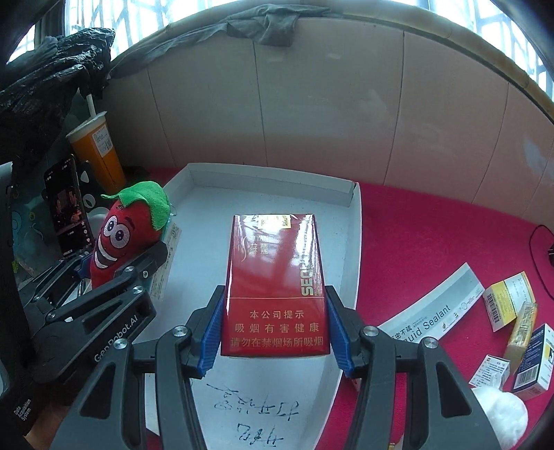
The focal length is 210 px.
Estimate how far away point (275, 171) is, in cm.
27.5
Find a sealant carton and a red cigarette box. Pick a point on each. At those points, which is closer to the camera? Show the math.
Sealant carton: at (433, 315), depth ≈ 14.0 cm
Red cigarette box: at (275, 284), depth ≈ 10.8 cm
Depths: 10.8 < 14.0
Closer to the camera: red cigarette box
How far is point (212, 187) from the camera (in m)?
0.322
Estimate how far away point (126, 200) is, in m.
0.123
